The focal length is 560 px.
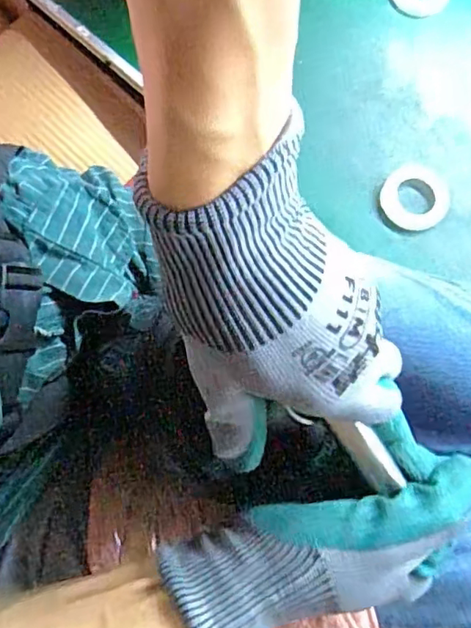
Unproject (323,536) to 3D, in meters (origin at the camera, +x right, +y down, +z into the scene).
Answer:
(0.040, 0.100, 0.265)

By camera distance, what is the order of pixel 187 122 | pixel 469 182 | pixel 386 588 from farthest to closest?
pixel 469 182 > pixel 386 588 > pixel 187 122

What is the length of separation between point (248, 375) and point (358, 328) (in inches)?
1.92

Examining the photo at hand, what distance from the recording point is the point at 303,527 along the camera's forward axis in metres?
0.27

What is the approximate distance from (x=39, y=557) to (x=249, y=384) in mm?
234

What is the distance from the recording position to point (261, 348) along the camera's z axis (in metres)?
0.21

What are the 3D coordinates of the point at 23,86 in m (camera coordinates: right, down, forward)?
(-0.231, -0.247, 0.580)

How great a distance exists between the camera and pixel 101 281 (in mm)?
376

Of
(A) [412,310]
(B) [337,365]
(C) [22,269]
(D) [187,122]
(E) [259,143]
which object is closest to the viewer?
(D) [187,122]

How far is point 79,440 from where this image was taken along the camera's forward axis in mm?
383

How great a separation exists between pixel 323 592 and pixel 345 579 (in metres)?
0.01

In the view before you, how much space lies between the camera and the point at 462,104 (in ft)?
1.74

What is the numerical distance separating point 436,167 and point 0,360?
411 mm

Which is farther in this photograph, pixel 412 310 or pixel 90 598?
pixel 412 310

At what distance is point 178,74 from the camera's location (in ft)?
0.47

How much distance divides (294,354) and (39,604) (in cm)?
18.9

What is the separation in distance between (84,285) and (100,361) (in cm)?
5.2

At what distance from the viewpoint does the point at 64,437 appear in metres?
0.38

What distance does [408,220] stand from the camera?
50.6 cm

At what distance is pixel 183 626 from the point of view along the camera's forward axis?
0.27 m

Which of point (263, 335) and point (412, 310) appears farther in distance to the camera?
point (412, 310)

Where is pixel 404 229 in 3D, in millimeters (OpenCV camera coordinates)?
(155, -78, 507)

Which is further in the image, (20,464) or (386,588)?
(20,464)
